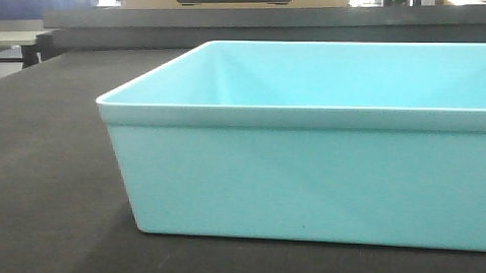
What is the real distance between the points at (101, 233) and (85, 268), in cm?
4.4
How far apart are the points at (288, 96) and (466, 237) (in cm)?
28.0
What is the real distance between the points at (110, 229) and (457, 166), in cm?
25.4
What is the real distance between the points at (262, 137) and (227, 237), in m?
0.08
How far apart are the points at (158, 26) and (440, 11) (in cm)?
59.4
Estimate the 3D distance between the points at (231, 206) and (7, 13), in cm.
188.0
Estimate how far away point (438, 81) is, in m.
0.51
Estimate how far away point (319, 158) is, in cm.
32.0
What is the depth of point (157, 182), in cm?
34.0
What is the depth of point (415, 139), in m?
0.30
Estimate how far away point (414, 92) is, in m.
0.52
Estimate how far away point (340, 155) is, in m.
0.32
